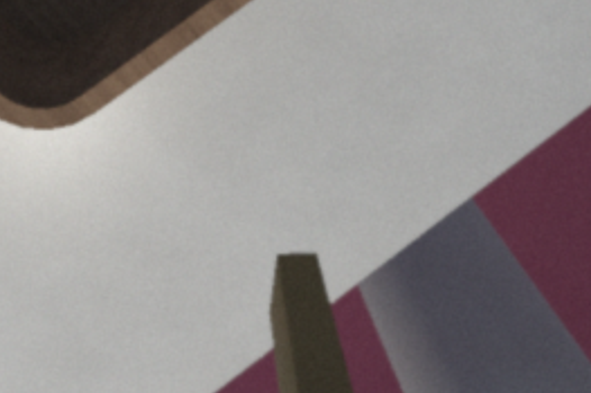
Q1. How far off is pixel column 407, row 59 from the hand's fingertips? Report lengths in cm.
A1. 18.3

